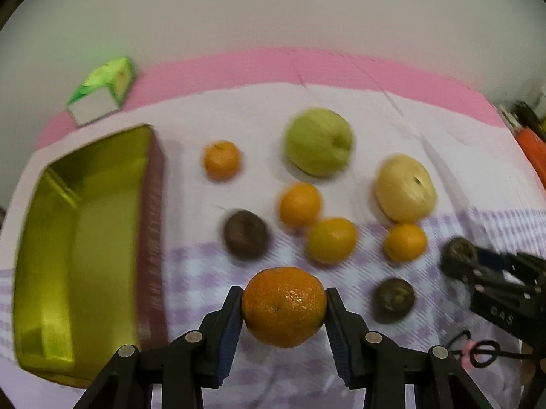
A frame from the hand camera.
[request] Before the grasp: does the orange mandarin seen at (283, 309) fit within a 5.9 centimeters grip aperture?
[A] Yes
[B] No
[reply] [A]
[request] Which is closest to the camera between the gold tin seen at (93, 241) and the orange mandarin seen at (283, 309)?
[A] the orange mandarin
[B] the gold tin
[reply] [A]
